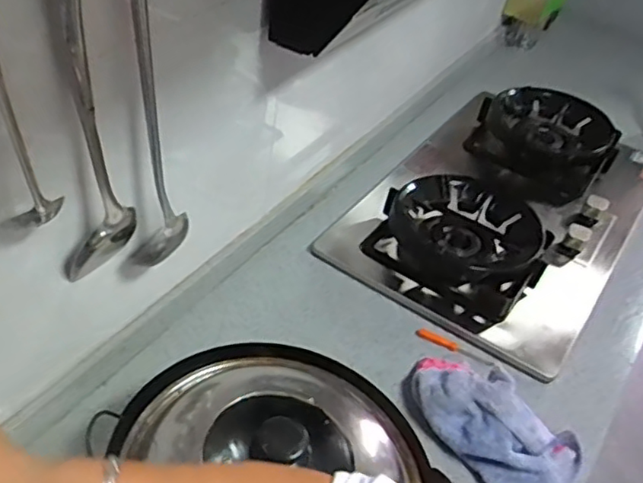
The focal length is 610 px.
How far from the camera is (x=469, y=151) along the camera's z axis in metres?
1.332

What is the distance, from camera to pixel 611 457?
4.963 ft

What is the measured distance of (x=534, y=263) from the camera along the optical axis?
96.3cm

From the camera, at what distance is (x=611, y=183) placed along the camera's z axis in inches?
51.22

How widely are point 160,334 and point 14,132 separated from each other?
43.7 centimetres

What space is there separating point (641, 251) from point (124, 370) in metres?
0.899

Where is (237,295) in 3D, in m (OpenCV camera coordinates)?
(-0.135, 0.087, 0.940)

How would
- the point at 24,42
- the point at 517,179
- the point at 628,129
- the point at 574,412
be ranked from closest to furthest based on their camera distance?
the point at 24,42 → the point at 574,412 → the point at 517,179 → the point at 628,129

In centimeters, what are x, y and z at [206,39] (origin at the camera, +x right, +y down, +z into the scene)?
(-13.9, -23.7, 73.4)

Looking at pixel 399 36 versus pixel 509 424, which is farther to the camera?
pixel 399 36

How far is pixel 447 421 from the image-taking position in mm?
781

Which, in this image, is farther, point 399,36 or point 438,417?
point 399,36

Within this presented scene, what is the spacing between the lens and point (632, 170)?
132.5 centimetres

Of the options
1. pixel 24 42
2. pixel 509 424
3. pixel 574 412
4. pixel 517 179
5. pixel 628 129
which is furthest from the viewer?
pixel 628 129

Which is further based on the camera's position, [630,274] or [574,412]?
[630,274]

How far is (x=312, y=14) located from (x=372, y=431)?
48.1 centimetres

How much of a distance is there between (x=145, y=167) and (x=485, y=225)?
0.647 m

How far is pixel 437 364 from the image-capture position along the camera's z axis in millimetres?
855

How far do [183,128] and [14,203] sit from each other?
0.901 ft

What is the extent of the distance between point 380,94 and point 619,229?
56.7cm

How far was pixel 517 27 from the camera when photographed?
172.3 cm

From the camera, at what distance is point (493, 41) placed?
5.520 ft

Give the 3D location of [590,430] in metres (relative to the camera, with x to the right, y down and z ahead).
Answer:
(0.368, 0.263, 0.854)
